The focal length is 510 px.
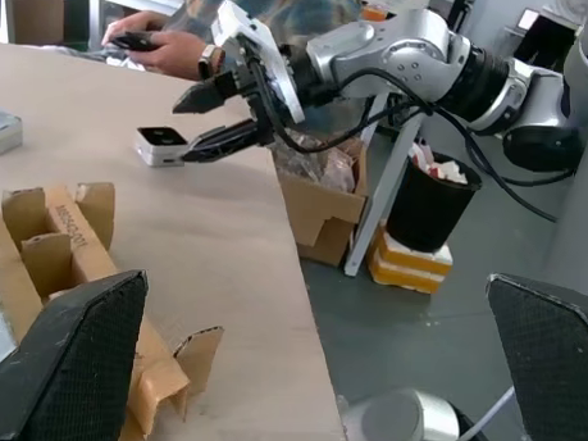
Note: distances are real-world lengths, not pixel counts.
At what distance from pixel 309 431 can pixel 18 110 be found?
0.41 m

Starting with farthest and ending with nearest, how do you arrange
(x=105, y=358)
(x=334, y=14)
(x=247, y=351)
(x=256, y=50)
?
1. (x=334, y=14)
2. (x=256, y=50)
3. (x=247, y=351)
4. (x=105, y=358)

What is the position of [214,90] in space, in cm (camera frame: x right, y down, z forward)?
(-6.7, -11.0, 43.0)

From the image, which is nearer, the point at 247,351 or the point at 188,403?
the point at 188,403

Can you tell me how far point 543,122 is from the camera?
43.4cm

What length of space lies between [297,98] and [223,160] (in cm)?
10.0

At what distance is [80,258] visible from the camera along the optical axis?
257 millimetres

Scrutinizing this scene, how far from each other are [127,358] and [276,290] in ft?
0.83

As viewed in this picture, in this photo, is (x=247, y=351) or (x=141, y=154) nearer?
(x=247, y=351)

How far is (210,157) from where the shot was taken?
1.432 ft

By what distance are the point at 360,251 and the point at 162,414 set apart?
1.40 meters

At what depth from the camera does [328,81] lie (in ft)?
1.41

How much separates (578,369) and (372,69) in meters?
0.37

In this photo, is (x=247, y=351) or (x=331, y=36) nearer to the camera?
(x=247, y=351)

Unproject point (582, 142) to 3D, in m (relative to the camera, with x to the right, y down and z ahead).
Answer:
(0.240, -0.064, 0.435)

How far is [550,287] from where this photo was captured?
90mm

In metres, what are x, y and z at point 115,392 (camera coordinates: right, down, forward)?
(-0.030, 0.029, 0.081)

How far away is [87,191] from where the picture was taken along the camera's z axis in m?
0.30

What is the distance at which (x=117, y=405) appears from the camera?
8.0 centimetres

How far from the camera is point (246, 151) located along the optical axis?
1.675ft

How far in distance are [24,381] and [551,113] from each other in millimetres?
460

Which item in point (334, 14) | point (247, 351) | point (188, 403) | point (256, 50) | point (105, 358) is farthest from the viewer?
point (334, 14)

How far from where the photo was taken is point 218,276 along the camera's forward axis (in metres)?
0.33
